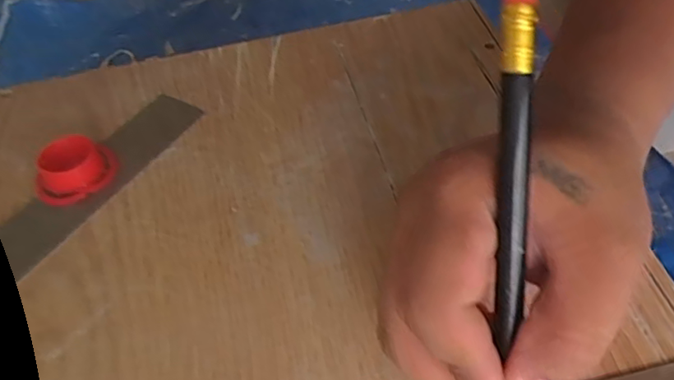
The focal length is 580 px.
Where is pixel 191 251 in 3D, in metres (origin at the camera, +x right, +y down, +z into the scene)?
(-0.069, 0.029, 0.274)

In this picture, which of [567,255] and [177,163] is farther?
[177,163]

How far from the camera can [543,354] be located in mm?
172

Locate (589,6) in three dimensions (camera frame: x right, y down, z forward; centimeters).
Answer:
(10.9, -7.9, 24.8)

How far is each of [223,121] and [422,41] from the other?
0.446ft

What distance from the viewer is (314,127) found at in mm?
321

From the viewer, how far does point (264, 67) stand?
36.1cm

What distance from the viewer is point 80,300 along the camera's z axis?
26.1cm

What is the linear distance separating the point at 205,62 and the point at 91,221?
0.130 m

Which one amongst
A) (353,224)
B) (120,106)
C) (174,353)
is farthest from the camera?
(120,106)

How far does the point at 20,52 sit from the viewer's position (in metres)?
1.570

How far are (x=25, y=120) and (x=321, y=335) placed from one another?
0.772 feet

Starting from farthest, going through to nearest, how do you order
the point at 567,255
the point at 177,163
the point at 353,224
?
the point at 177,163, the point at 353,224, the point at 567,255

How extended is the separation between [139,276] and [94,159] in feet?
0.253

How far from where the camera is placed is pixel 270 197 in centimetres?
29.0

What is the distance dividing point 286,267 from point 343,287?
0.094 ft

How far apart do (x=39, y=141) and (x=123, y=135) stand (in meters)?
0.052

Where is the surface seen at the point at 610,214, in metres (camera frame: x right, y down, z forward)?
(0.083, 0.007, 0.175)

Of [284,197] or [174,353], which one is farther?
[284,197]

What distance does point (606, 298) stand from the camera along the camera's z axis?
170 millimetres

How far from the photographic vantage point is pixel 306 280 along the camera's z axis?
258mm

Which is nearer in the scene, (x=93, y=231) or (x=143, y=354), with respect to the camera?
(x=143, y=354)

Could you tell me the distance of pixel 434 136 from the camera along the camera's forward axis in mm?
308
